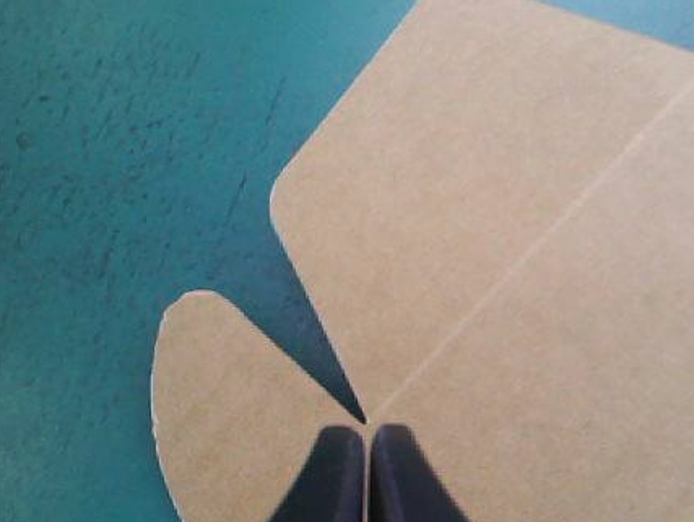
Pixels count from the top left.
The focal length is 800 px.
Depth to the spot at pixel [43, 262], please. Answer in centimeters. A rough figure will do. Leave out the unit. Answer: 39
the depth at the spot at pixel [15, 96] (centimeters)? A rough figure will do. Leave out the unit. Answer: 41
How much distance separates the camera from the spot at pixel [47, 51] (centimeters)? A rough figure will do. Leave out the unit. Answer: 42
